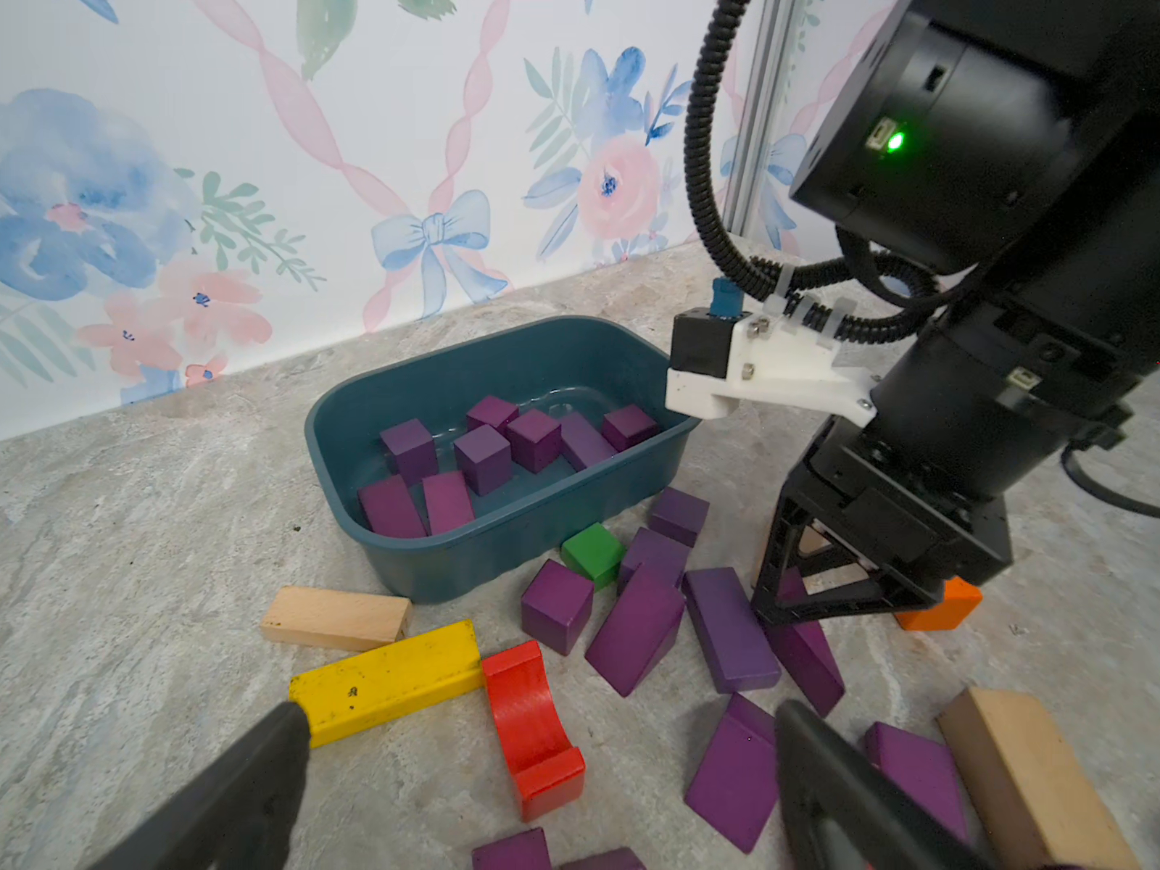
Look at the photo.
Can you estimate how wide the red arch block seen at (546, 763) actually is? Tell me briefly.
roughly 2.7 cm

I'm wondering how far the red arch block seen at (546, 763) is from the dark teal plastic storage bin seen at (565, 364). Tell me briefly.
I get 28.7 cm.

Kindly provide the distance between the purple brick seen at (734, 795) and the yellow bar seen at (410, 675). Tell me briefly.
Close to 15.0 cm.

Between the purple brick seen at (734, 795) and the dark teal plastic storage bin seen at (565, 364), which is further from where the shot was taken? Tell me briefly.
The dark teal plastic storage bin is deeper.

